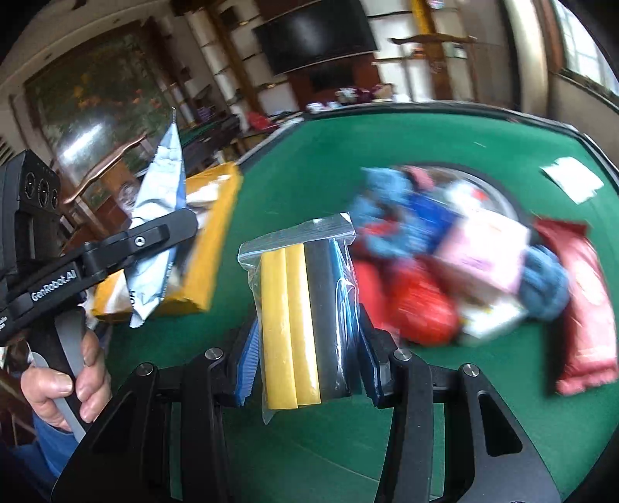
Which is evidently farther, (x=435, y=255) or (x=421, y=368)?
(x=435, y=255)

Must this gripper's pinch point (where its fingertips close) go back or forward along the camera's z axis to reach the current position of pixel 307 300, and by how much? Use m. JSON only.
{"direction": "back", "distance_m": 0.025}

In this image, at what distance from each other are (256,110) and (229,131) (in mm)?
1196

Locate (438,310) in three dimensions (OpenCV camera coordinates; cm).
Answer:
(8.9, 3.8, 14.1)

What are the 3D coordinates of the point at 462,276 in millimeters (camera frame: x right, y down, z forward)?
(103, 15, 133)

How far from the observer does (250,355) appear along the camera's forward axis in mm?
86

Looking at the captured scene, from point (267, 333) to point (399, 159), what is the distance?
0.337 m

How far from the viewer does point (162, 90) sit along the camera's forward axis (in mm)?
2281

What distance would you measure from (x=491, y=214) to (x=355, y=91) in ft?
8.076

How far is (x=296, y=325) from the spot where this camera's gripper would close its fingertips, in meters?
0.032

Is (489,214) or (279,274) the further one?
(489,214)

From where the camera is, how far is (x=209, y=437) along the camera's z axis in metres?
0.043

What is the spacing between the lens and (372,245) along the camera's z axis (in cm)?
19.0

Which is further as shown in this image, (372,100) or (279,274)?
(372,100)

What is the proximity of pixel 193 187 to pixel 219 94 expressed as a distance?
321.2 centimetres

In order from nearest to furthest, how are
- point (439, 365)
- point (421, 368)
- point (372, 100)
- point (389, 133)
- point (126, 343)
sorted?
1. point (421, 368)
2. point (439, 365)
3. point (126, 343)
4. point (389, 133)
5. point (372, 100)

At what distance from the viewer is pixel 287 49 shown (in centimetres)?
181.7

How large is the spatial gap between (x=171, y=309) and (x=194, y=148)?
171.1cm

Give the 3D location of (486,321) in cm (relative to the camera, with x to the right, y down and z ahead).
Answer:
(11.9, 4.5, 12.0)

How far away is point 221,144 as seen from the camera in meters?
1.760

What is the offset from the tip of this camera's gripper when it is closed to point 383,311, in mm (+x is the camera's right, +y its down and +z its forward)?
(56, 6, 38)

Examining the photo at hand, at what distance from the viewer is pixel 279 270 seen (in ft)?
0.369

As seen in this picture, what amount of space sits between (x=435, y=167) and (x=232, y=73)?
3.182 meters

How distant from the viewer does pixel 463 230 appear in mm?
147

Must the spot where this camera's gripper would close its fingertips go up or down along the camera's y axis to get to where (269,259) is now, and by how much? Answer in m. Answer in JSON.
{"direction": "up", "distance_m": 0.034}

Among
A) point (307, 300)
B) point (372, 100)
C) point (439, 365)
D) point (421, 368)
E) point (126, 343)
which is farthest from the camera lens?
point (372, 100)

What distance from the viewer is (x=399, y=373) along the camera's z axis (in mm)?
70
